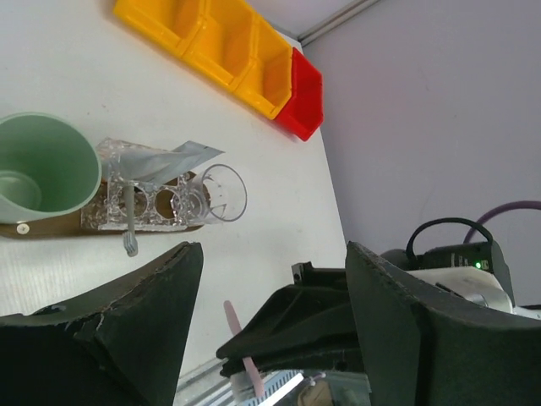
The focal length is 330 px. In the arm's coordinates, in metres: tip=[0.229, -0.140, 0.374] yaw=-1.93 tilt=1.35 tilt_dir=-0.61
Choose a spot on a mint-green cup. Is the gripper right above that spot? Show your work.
Mint-green cup: pixel (49, 164)
Where the gripper would land: (36, 293)
Error right in the image ~ -0.036 m (measured parallel to the ground, though from here the point appears right of the landing spot)
Error up in the image ~ 0.124 m
Image right, in the arm's axes = (cos(yaw), sin(yaw)) = (cos(-1.93), sin(-1.93)) = (-0.352, -0.936)
Image up, in the arm's axes = (-sin(yaw), cos(yaw)) = (0.936, -0.352)
Move = error right * image right + error up * image up = -0.036 * (-0.352, -0.936) + 0.124 * (0.936, -0.352) = (0.129, -0.010) m
New position = tip + move = (0.229, -0.140) + (0.129, -0.010) = (0.358, -0.150) m
Length of the move = sqrt(0.129**2 + (-0.010)**2) = 0.129 m
Lined up (within 0.02 m)? 0.129 >= 0.02, so no
